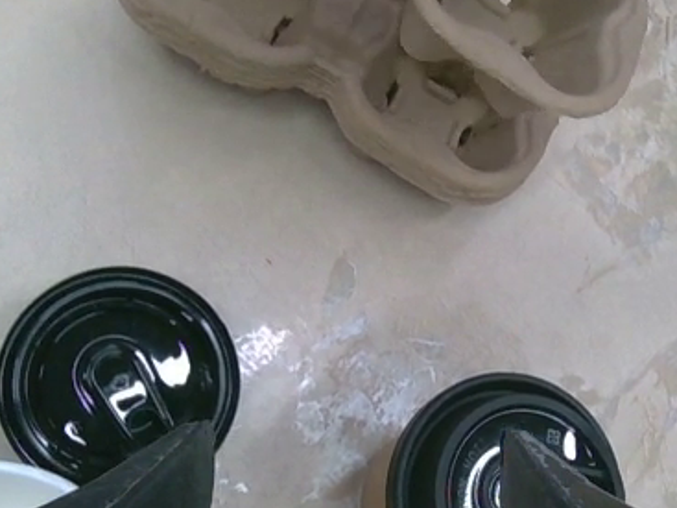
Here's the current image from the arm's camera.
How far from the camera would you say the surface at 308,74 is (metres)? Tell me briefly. Looks like 0.34 metres.
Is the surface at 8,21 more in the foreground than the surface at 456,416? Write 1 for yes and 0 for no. 0
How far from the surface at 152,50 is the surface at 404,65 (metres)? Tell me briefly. About 0.13 metres.
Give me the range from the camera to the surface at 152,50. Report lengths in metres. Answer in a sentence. It's 0.37 metres away.
